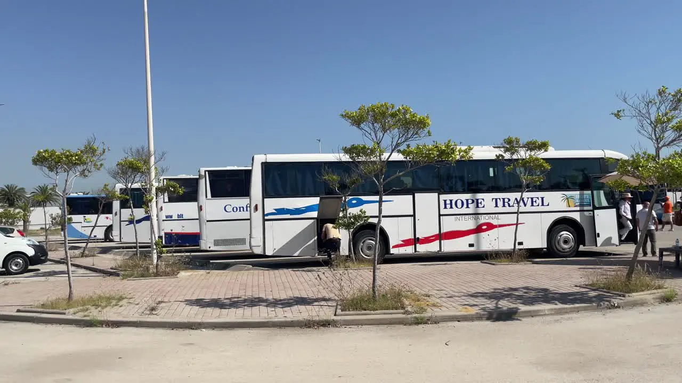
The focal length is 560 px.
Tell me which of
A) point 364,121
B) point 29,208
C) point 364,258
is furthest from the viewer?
point 29,208

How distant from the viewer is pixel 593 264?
1462 cm

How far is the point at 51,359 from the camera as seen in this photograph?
22.6 ft

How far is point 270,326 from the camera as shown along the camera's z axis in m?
8.54

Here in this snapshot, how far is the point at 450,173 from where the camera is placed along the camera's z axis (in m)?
17.5

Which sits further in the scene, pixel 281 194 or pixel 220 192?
pixel 220 192

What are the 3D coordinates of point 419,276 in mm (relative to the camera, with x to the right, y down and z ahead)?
(1886, 2040, 13523)

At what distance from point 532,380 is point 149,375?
4036 millimetres

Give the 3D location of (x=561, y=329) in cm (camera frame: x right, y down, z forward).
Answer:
(314, 196, 803)

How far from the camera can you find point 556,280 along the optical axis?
39.3 feet

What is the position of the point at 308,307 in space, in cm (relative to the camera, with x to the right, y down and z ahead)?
(-55, 199, 968)

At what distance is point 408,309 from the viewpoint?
9.05 meters

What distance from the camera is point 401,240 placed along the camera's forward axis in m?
17.2

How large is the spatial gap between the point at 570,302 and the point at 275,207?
9585 millimetres

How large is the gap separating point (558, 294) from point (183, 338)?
6.57 m

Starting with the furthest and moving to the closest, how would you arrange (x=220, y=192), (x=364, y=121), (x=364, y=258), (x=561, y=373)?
(x=220, y=192)
(x=364, y=258)
(x=364, y=121)
(x=561, y=373)

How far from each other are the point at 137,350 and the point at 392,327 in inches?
141

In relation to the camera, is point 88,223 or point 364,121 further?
point 88,223

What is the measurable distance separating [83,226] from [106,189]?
16744 millimetres

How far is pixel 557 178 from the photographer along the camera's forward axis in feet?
58.0

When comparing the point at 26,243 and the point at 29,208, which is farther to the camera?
the point at 29,208

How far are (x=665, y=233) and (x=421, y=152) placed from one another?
23466 millimetres

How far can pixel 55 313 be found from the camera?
31.0 feet
